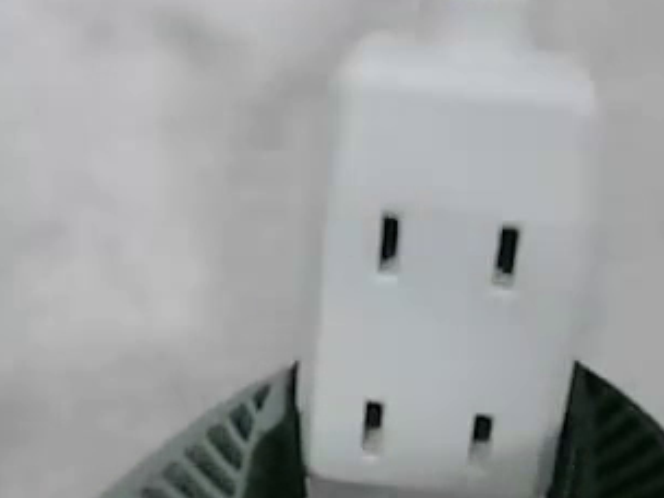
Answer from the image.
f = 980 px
* **the white socket block at (453, 274) range from camera:** 3.8 inches
* **the spot at (326, 339) range from camera:** 4.0 inches
* **the spot at (31, 215) range from camera:** 5.5 inches
* **the spot at (368, 125) range from camera:** 3.7 inches
* **the spot at (385, 370) range from camera:** 4.0 inches
